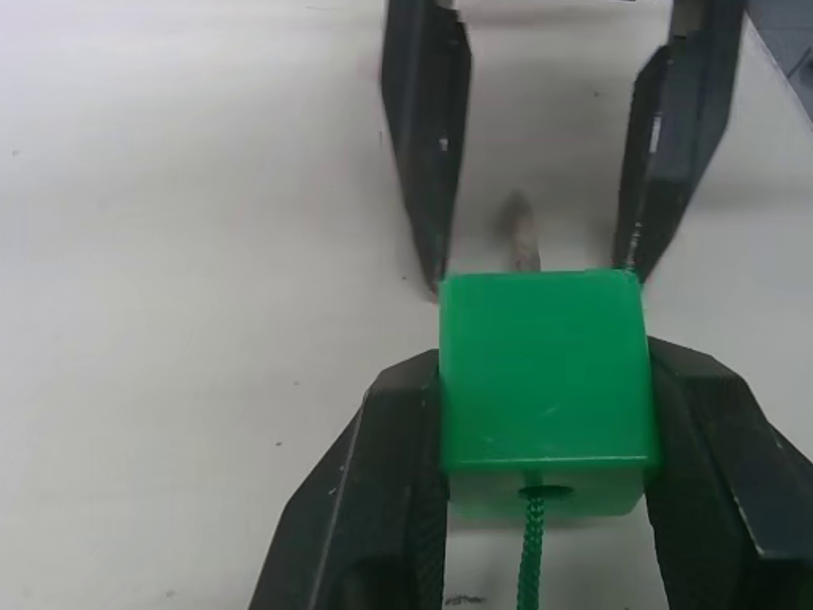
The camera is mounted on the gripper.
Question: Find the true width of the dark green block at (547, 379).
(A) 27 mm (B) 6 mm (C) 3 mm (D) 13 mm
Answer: A

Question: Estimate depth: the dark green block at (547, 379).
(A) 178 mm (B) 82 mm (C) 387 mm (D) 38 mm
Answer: B

